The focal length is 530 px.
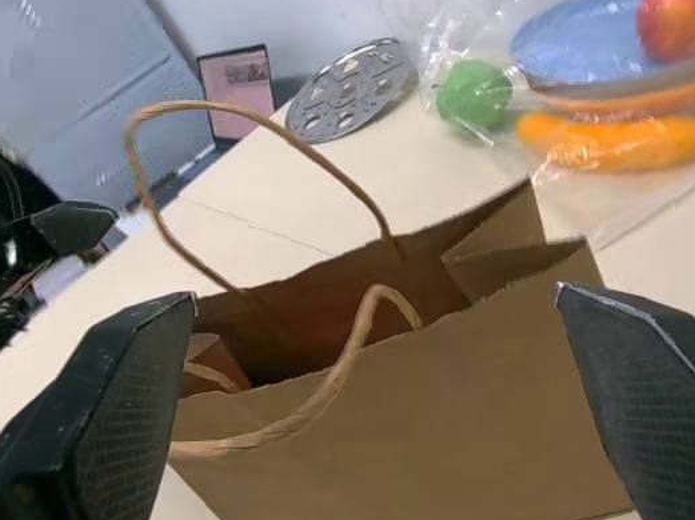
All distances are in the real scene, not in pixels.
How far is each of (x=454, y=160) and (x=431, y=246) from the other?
1.141 ft

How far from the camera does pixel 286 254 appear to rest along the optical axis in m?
0.573

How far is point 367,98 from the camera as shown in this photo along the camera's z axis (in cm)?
73.7

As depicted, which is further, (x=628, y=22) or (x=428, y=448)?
(x=628, y=22)

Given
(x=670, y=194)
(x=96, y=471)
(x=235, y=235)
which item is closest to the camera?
(x=96, y=471)

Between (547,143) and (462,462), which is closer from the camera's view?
(462,462)

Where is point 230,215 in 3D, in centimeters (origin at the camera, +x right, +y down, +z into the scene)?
(-15.7, -6.0, 69.4)

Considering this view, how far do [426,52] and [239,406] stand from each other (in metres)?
0.517

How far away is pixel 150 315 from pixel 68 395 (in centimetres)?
2.0

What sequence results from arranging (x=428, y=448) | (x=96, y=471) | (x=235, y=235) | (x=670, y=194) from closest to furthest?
(x=96, y=471) → (x=428, y=448) → (x=670, y=194) → (x=235, y=235)

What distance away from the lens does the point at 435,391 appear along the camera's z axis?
0.192 metres

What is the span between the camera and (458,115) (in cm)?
54.9

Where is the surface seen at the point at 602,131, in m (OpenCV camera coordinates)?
(0.207, -0.105, 0.432)

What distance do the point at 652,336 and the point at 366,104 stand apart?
689mm

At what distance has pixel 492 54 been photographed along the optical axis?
21.43 inches

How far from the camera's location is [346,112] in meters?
0.741

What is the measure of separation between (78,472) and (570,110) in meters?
0.485

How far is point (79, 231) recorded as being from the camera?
9.89 inches

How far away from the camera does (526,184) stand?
0.219 metres

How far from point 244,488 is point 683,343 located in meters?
0.206

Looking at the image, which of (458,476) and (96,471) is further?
(458,476)

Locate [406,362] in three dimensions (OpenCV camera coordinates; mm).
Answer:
(20, 35, 184)

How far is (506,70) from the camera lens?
513 mm
